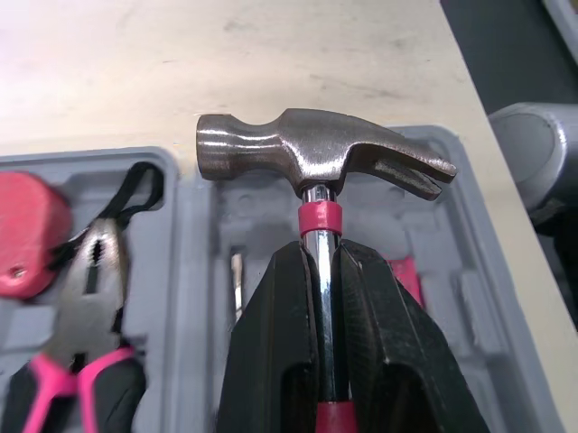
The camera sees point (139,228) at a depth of 14.7 centimetres.
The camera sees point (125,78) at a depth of 20.2 centimetres.
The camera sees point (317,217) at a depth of 9.6 centimetres.
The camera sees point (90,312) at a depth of 13.2 centimetres.
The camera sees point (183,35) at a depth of 21.7 centimetres.
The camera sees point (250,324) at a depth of 6.7 centimetres.
